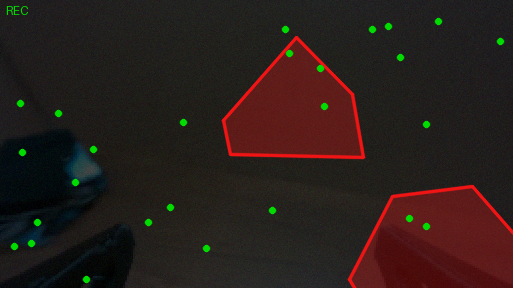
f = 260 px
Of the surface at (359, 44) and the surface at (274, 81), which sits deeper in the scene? The surface at (274, 81).
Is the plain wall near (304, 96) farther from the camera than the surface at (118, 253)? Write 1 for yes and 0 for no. 1
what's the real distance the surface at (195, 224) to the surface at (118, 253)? 23.5 in.
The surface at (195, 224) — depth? 25.5 in.
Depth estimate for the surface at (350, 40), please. 20.6 in.
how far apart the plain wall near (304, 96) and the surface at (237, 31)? 8.4 in.
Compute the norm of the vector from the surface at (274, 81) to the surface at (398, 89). 10.6 in.
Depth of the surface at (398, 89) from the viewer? 21.7 in.
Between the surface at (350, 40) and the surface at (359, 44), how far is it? 0.8 in.
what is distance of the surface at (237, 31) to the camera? 22.7 in.
